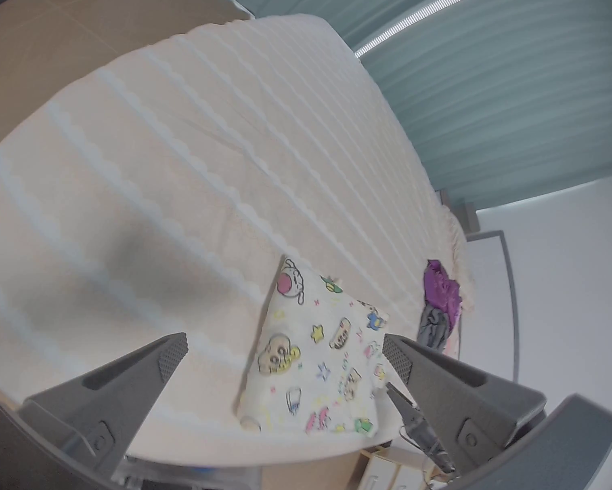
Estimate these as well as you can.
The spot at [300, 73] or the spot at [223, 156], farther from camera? I think the spot at [300, 73].
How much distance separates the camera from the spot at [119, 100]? Estimated at 147 millimeters.
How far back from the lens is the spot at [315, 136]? Its depth is about 394 millimeters.
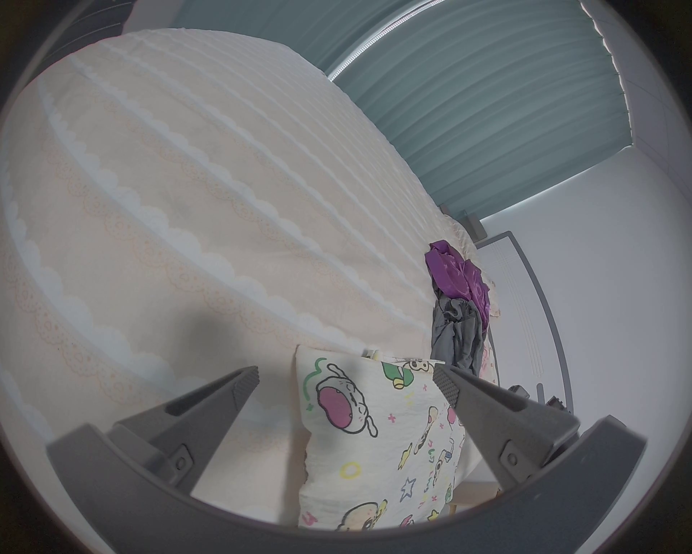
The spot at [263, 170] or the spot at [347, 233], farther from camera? I think the spot at [347, 233].
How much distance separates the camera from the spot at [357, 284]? Estimated at 222 millimeters.
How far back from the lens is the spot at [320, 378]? Its depth is about 127 millimeters.
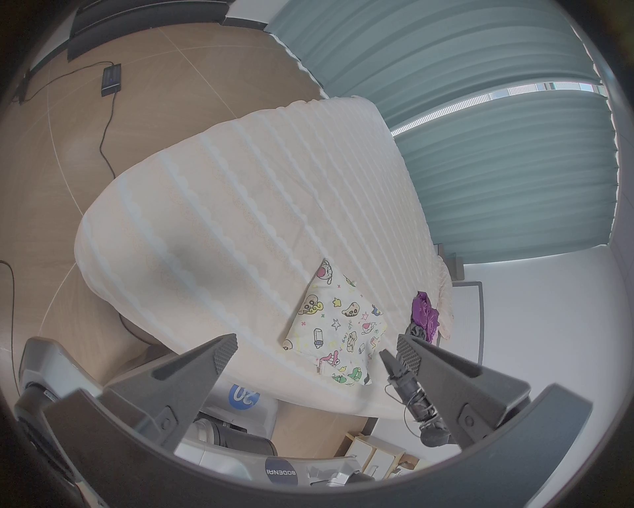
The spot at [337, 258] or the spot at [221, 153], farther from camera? I think the spot at [337, 258].
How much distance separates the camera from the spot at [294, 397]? Estimated at 288 millimeters.
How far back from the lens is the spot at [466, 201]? Its depth is about 1283 millimeters.
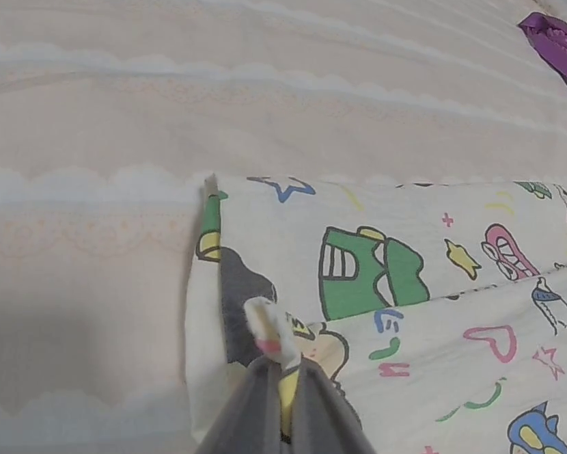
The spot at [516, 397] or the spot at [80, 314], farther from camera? I think the spot at [516, 397].
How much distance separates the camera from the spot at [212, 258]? Estimated at 115 millimeters.
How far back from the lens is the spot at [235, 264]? Its depth is about 111 millimeters.
